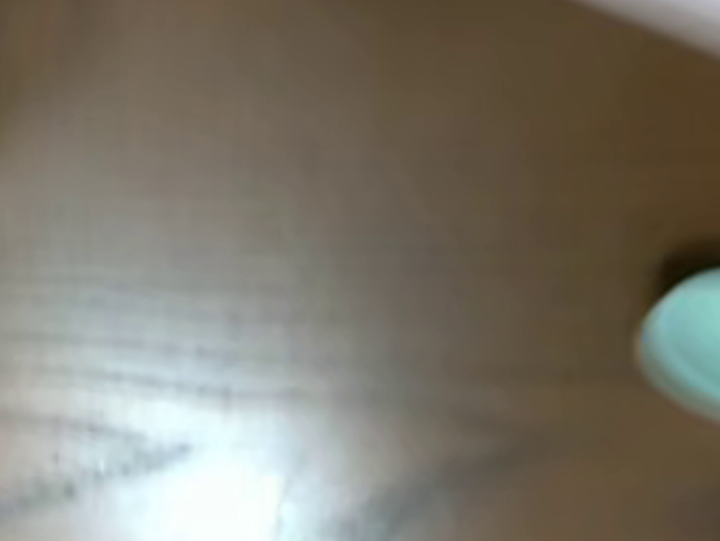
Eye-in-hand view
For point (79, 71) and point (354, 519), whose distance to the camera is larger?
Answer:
point (354, 519)
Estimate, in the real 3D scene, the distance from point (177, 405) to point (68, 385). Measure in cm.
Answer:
3
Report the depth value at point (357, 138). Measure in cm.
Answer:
21
